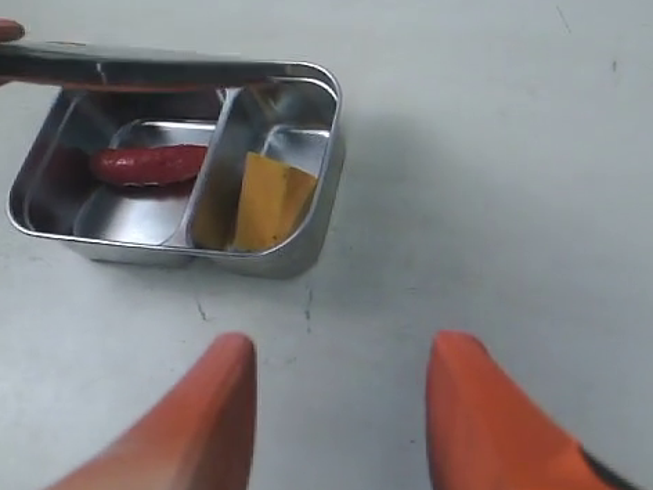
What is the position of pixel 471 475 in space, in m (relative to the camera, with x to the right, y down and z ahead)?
(0.019, 0.030, 0.091)

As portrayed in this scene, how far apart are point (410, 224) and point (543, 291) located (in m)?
0.096

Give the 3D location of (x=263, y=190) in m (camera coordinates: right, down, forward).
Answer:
(-0.042, -0.037, 0.458)

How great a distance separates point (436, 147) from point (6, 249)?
332mm

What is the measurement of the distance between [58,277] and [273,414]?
0.656 ft

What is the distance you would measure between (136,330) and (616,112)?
13.99 inches

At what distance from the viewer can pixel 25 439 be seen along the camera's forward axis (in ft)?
1.487

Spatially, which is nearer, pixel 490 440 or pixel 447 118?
pixel 490 440

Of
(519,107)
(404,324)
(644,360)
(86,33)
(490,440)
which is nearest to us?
(490,440)

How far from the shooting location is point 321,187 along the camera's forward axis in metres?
0.419

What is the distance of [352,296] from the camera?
43.9 cm

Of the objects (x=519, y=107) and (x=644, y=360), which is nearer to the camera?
(x=644, y=360)

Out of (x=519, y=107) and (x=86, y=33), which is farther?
(x=86, y=33)

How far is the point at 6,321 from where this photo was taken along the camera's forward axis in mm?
499

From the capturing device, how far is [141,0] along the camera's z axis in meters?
0.632

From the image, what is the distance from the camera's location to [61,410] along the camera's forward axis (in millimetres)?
456

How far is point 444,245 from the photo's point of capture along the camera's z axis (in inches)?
17.33

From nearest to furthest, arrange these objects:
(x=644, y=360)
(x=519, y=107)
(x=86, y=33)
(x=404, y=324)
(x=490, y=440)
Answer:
(x=490, y=440) → (x=644, y=360) → (x=404, y=324) → (x=519, y=107) → (x=86, y=33)

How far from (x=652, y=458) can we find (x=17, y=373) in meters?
0.396

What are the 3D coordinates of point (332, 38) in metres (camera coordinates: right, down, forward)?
(0.005, -0.170, 0.551)

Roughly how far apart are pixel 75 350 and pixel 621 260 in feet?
1.172

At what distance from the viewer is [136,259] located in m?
0.471

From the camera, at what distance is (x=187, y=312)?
1.526ft
